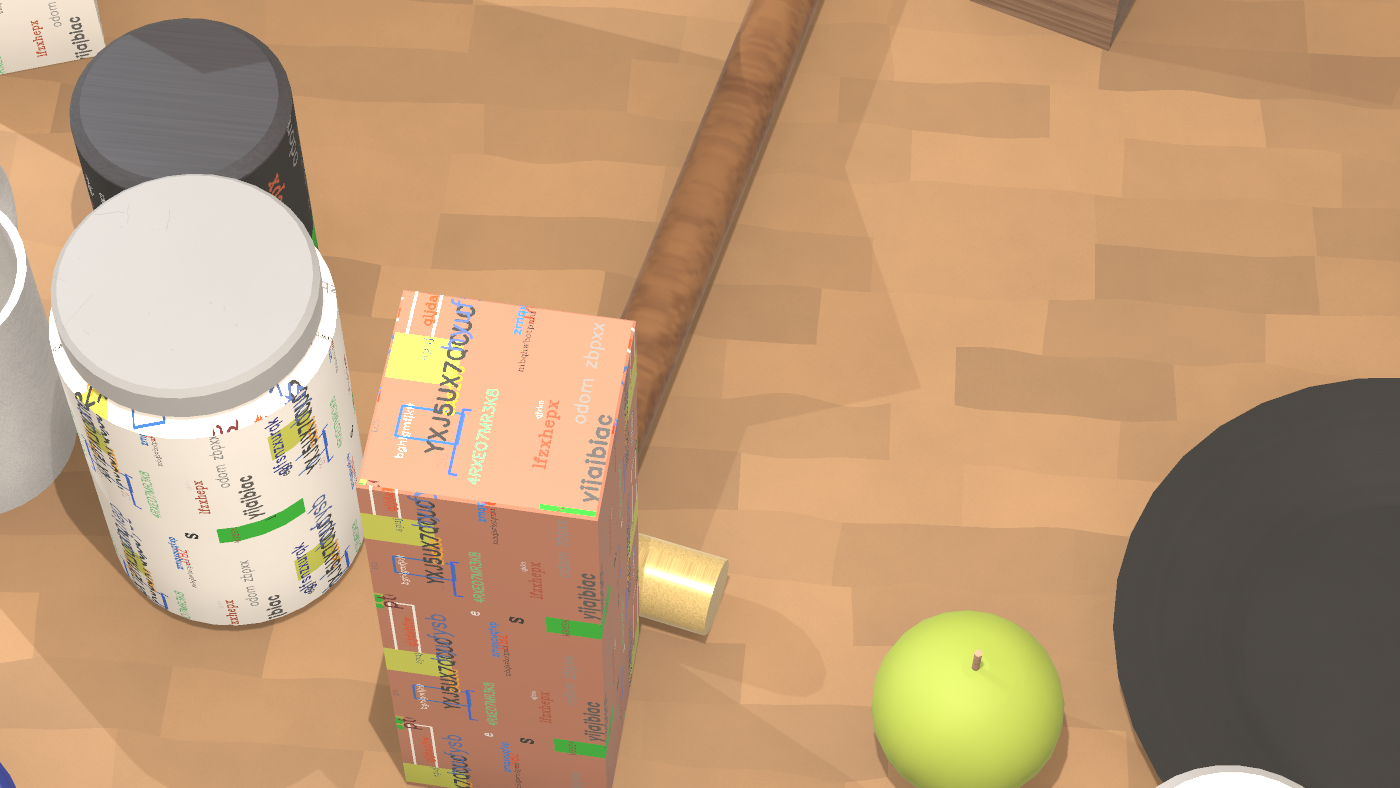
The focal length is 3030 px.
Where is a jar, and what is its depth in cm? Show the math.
Position in the image: (211, 396)
Edge pixels: (80, 441), (345, 357)
Apparent size = √((345 - 80)² + (441 - 357)²) = 278 px
Real size ≈ 8.7 cm
Depth = focal length · real size / apparent size = 3030 · 8.7 / 278 = 94.8 cm
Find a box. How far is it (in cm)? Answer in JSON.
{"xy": [505, 540], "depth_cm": 84.5}
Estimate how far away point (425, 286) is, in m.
1.105
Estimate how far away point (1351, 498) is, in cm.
105.8
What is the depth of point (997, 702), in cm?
96.0
